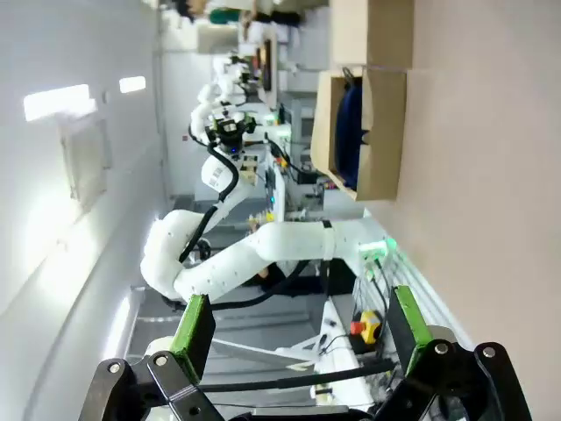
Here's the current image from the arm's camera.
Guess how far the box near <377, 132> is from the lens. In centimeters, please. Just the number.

53.1

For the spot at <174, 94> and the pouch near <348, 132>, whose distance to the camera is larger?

spot at <174, 94>

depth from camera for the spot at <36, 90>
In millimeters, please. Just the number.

1636

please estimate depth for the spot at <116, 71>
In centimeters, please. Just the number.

312.2

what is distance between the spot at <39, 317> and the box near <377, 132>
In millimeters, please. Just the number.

2224

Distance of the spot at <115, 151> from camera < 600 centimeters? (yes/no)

Yes.

